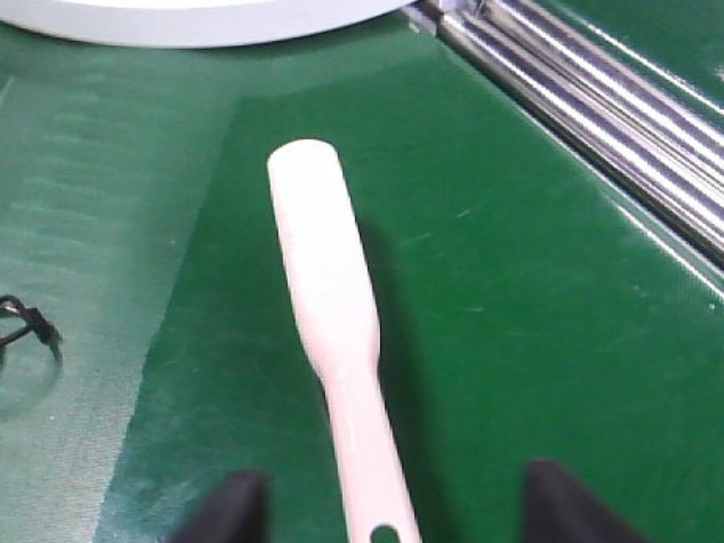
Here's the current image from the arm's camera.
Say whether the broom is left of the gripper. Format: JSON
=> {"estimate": true}
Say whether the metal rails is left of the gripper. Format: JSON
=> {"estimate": false}
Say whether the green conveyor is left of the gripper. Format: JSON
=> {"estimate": false}
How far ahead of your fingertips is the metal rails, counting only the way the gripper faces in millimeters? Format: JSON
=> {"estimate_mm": 384}
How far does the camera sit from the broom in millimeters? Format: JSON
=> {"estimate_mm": 353}
